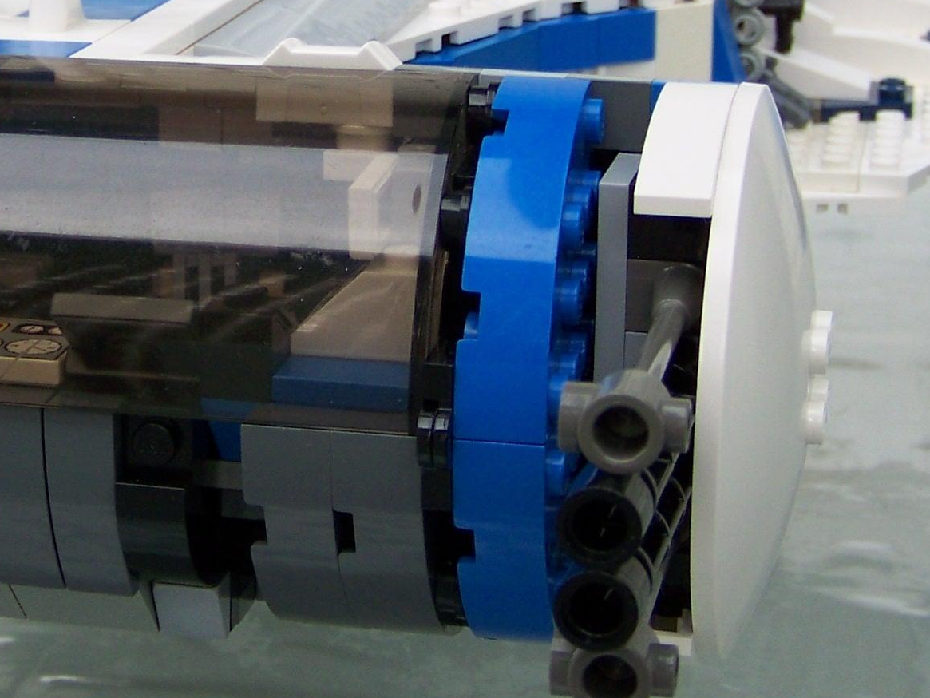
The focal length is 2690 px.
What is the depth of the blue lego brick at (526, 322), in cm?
29.4
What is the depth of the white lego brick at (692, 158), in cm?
28.9
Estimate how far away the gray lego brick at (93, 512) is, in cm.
29.9
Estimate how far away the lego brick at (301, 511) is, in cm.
29.7
